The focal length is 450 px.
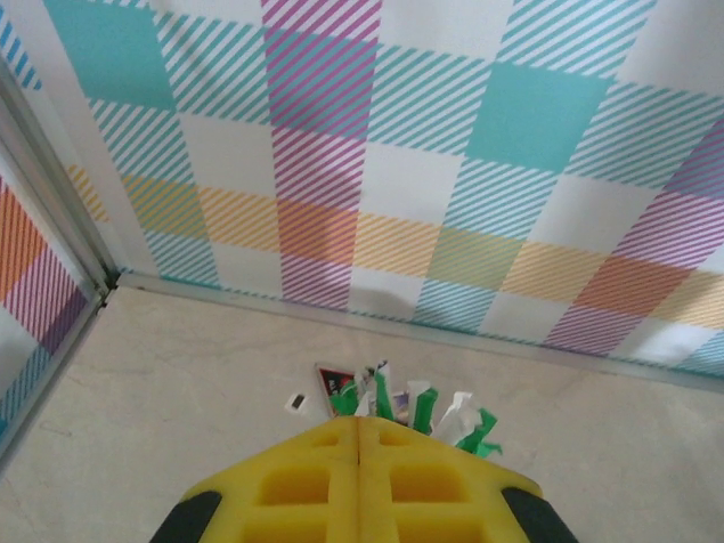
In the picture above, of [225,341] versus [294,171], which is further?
[225,341]

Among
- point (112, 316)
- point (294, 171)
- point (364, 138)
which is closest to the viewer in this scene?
point (364, 138)

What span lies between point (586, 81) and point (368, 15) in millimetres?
167

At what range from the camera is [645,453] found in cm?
50.4

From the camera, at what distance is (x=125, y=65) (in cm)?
37.6

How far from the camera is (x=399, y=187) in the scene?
0.435 metres

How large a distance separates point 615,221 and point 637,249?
49 millimetres

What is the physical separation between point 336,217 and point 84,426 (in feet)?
1.144

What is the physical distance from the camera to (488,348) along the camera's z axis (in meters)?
0.580

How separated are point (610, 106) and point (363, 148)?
200 mm

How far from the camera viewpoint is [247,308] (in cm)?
58.5

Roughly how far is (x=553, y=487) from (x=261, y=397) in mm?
330

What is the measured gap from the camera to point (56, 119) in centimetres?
43.0

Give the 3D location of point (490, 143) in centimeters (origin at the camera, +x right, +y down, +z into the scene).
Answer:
(11.0, -10.9, 38.3)

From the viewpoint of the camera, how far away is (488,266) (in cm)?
50.0

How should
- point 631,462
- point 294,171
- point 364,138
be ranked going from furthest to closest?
point 631,462 → point 294,171 → point 364,138

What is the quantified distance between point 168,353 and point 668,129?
1.788 feet

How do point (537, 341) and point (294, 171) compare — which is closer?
point (294, 171)

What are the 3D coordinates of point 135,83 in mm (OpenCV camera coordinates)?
(-200, -165, 389)

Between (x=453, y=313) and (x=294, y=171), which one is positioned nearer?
(x=294, y=171)

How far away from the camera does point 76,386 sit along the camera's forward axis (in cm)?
49.3

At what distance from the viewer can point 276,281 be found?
1.904 ft

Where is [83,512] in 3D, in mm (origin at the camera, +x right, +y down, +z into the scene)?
(-266, 231, 419)
